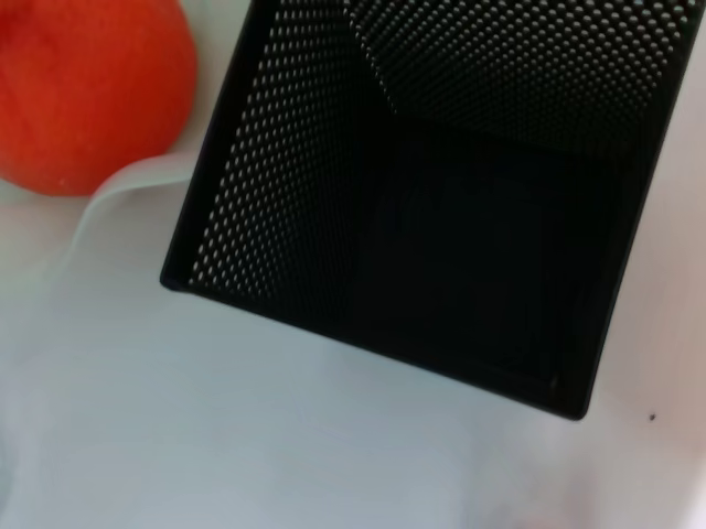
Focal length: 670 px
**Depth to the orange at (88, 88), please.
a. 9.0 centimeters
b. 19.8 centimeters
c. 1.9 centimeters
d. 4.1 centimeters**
b.

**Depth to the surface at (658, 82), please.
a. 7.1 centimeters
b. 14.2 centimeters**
b.

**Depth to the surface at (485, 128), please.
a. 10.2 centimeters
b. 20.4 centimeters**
b.

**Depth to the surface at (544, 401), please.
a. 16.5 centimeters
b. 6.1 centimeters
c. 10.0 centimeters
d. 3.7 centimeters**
c.

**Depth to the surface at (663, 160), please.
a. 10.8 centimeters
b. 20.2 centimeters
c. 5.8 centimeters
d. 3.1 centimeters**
b.

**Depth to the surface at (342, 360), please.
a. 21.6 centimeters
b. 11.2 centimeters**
a.

